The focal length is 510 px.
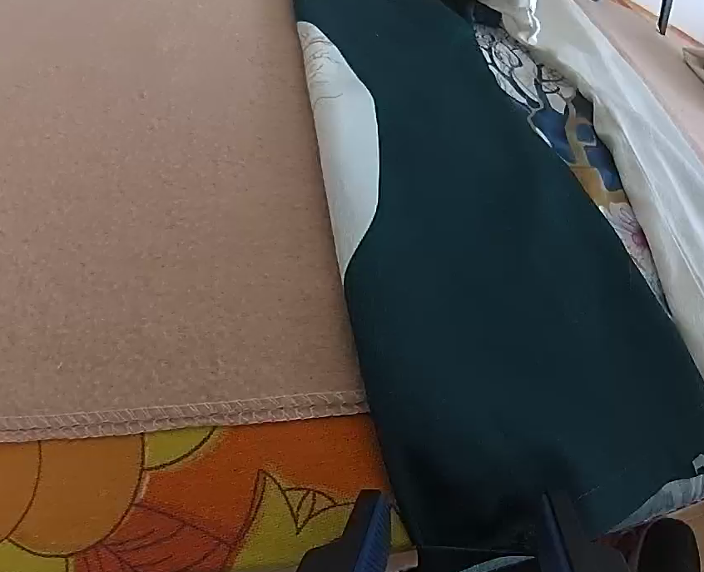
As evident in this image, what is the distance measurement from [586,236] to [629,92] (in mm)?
183

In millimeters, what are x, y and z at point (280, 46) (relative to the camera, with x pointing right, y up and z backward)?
(-41, 121, -238)

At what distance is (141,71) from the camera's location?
8.20 inches

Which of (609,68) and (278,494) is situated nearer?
(278,494)

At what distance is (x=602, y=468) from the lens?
12.5 cm

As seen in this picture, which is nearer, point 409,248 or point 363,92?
point 409,248

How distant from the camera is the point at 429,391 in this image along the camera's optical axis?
0.133 m

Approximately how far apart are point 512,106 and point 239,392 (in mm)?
192

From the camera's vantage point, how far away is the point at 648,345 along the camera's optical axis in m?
0.157

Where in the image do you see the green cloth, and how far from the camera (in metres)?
[502,286], 0.161 metres

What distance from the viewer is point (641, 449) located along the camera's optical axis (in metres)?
0.132

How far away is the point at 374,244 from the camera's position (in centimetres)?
16.2

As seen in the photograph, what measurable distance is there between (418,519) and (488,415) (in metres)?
0.034

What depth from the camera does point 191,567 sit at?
105mm

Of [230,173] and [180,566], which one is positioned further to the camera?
[230,173]

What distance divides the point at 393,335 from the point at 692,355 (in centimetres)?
12.6

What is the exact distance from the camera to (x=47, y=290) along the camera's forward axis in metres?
0.139

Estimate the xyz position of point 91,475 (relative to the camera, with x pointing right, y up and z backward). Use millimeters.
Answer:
(-69, -44, -112)

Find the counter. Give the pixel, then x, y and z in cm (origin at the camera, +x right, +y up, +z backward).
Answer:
[61, 152], at (-11.5, 5.5, -17.3)
